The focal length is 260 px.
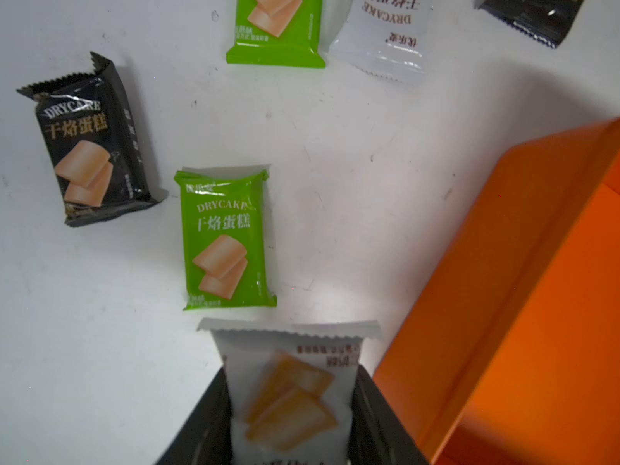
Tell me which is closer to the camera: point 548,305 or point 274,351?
point 274,351

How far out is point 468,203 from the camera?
0.538 ft

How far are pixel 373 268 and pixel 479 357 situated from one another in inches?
2.56

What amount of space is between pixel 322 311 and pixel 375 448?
0.313 ft

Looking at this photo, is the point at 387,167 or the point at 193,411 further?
the point at 387,167

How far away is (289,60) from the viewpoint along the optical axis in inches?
5.51

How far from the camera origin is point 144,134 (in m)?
0.146

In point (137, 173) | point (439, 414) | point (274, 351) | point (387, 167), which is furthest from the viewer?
point (387, 167)

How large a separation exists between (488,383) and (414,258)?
89mm

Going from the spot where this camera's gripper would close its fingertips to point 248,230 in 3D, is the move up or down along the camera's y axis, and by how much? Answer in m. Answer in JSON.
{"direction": "up", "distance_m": 0.050}

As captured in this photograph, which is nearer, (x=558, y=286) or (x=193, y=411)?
(x=193, y=411)

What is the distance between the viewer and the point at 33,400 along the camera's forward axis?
15.1cm

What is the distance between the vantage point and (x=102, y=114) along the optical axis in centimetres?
12.7

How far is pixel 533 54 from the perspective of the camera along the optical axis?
161 millimetres

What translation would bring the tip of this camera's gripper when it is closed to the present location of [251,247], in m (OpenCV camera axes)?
(-0.026, -0.041, 0.046)

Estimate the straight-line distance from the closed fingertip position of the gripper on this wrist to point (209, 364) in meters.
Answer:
0.090

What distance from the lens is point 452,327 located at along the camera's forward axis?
131 millimetres

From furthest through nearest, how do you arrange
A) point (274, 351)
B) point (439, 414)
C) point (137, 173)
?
point (137, 173) → point (439, 414) → point (274, 351)

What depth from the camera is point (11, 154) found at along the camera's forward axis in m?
0.140

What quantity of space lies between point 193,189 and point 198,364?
0.330 feet

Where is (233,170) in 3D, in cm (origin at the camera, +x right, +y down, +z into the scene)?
(-4.6, -3.5, 15.1)

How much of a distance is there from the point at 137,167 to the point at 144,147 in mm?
18

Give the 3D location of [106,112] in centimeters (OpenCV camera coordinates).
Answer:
(-10.6, -5.8, 12.7)

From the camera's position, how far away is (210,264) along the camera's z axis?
14.0 cm

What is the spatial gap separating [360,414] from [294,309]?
8.9 cm

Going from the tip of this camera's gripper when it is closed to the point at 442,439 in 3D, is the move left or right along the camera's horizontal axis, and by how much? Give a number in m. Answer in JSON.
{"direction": "right", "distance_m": 0.057}

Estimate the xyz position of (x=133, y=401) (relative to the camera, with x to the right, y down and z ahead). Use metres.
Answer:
(-0.110, 0.098, 0.156)
